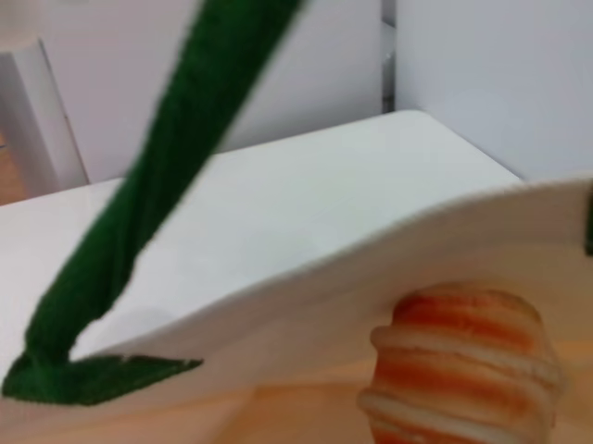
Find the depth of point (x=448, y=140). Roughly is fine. Looks like 61 centimeters.
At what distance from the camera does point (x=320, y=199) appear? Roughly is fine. About 53 centimeters.
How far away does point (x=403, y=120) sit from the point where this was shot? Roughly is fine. The depth is 65 centimeters.
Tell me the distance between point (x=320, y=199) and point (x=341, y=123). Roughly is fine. Somewhere around 19 centimeters.
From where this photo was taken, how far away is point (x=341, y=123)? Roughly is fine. It's 69 centimeters away.
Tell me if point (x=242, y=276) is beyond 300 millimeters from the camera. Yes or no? yes
